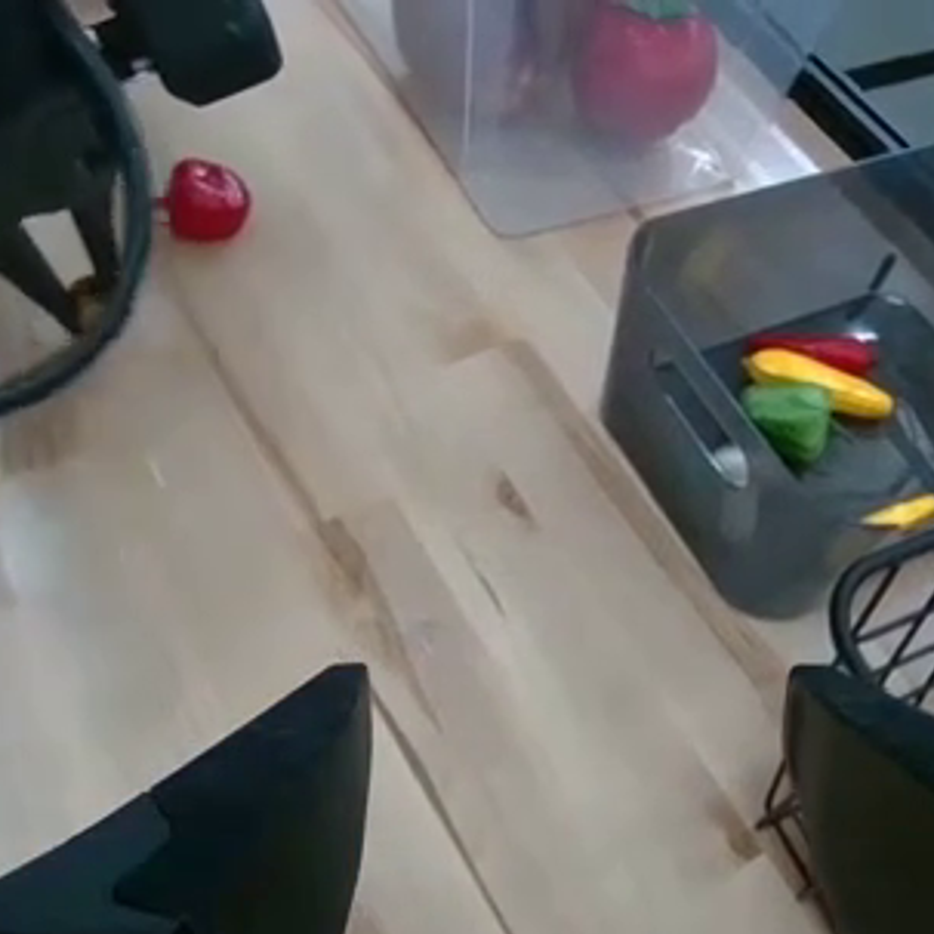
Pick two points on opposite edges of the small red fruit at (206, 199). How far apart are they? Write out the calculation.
Actual span: about 3.2 cm
Edges: (206, 161), (206, 241)
Span in pixels = 241 - 161 = 80 px
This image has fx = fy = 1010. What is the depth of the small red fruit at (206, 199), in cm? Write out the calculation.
Distance from the camera = focal length * actual span / span in pixels = 1010 * 3.2 / 80 = 40.4 cm
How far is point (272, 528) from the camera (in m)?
0.361
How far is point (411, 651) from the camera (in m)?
0.345
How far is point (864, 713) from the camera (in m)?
0.092
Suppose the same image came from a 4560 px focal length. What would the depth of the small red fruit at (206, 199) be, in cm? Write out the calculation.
Distance from the camera = focal length * actual span / span in pixels = 4560 * 3.2 / 80 = 182.4 cm
